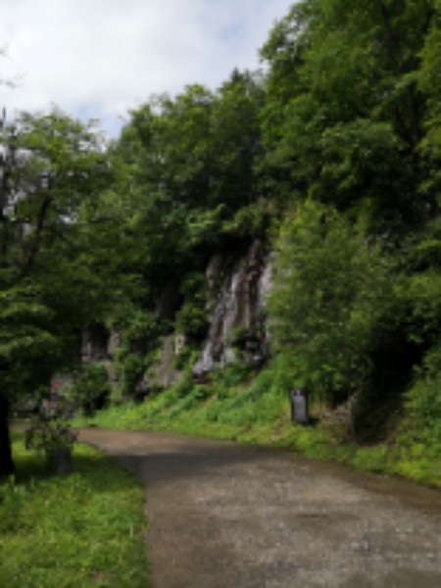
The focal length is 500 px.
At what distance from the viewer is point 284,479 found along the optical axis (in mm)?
9922

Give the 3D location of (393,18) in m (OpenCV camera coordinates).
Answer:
(6.39, -10.18, 18.53)

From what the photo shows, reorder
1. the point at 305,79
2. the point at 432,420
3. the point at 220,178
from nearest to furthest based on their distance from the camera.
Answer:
the point at 432,420 → the point at 305,79 → the point at 220,178

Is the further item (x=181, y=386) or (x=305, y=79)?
(x=181, y=386)

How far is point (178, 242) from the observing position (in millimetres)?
29500

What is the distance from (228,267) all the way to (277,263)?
13178 millimetres

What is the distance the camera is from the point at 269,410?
17953 mm

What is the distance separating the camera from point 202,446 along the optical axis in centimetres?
1582

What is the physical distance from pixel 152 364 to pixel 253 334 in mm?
8400

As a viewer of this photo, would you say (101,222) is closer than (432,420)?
No

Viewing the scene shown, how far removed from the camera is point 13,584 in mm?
4926

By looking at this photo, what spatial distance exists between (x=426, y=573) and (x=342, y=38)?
18.1m

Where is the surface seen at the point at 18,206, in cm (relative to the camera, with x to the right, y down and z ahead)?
(-518, -225, 1286)

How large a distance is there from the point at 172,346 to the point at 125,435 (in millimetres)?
8564

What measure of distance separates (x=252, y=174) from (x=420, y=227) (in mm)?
14518

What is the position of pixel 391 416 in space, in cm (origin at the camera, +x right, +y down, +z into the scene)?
(428, 306, 1257)

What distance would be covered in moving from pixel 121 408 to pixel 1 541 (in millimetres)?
22919

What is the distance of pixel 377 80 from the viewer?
61.7 feet

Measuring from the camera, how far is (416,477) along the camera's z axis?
9.51m

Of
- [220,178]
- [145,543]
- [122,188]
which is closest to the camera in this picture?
[145,543]

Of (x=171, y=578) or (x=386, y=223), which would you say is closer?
(x=171, y=578)

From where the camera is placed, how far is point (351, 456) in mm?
11625

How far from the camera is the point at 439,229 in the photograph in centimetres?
1496
